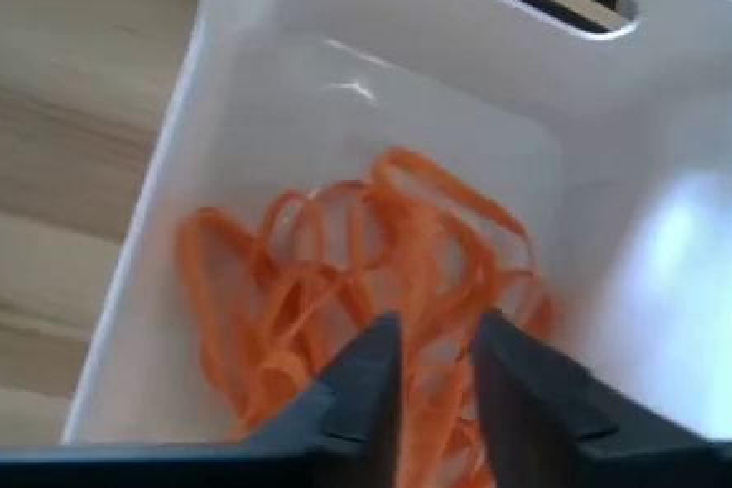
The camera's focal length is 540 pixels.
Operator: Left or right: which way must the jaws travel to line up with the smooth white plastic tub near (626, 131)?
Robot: Looks like right.
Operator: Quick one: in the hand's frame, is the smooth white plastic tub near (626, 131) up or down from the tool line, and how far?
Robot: It's 2.9 cm up.
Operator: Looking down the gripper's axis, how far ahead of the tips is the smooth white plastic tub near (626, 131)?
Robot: I'd say 7.1 cm.
